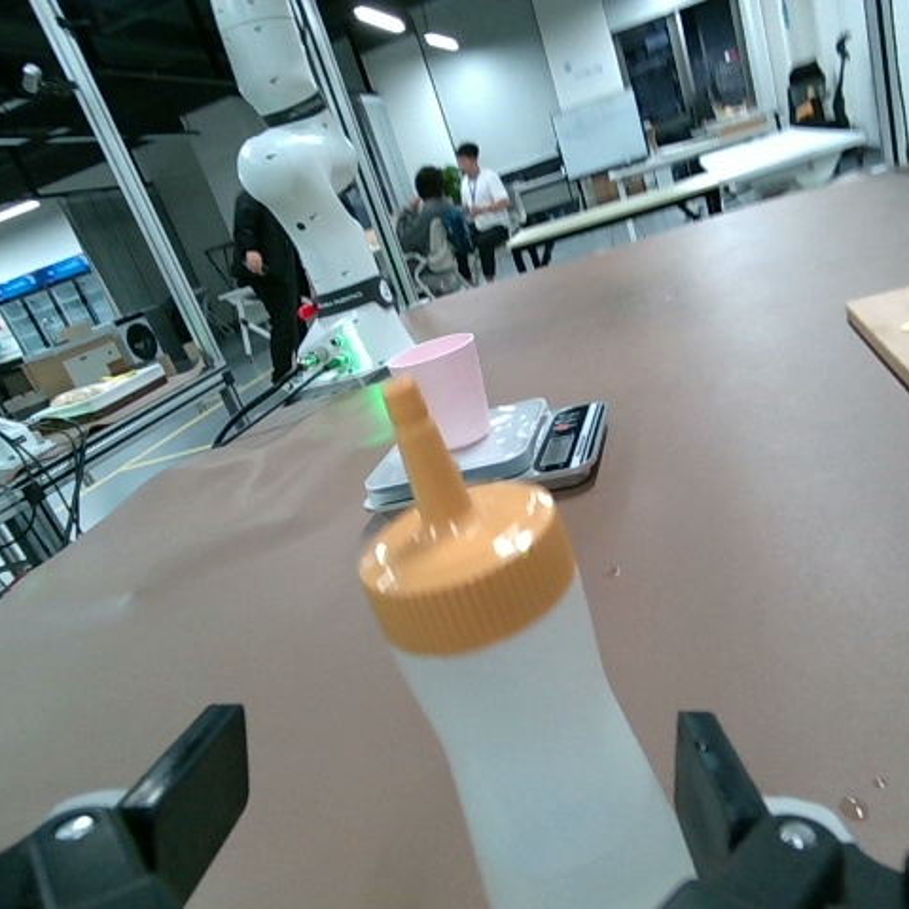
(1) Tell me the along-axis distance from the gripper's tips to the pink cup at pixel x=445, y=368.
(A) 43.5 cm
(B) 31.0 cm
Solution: A
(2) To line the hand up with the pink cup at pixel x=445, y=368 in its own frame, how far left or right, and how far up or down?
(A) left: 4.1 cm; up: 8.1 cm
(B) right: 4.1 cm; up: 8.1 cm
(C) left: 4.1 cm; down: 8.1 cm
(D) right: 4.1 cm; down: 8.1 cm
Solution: A
